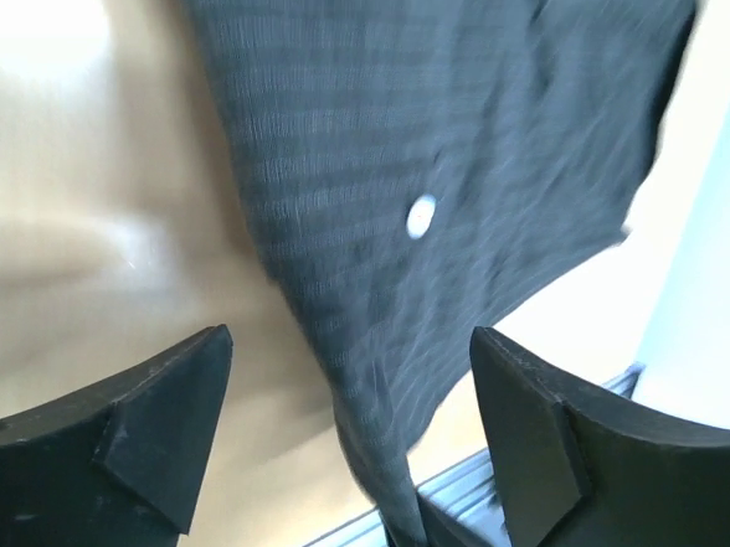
real distance the surface at <286, 306> to the cloth at <440, 165> (cm) = 9.8
farther one between the surface at <46, 483> and the surface at <286, 306> = surface at <286, 306>
the cloth at <440, 165> depth value (cm) = 23.5
